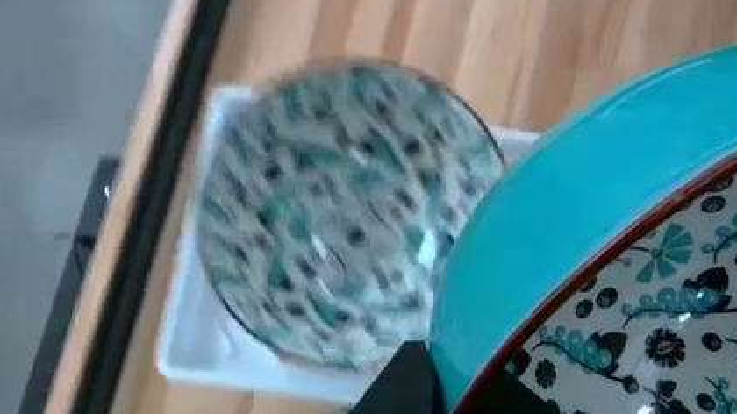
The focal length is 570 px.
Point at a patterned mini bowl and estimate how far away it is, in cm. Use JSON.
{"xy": [341, 218], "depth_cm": 25.8}
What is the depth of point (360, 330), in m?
0.240
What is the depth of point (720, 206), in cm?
13.5
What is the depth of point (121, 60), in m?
1.315
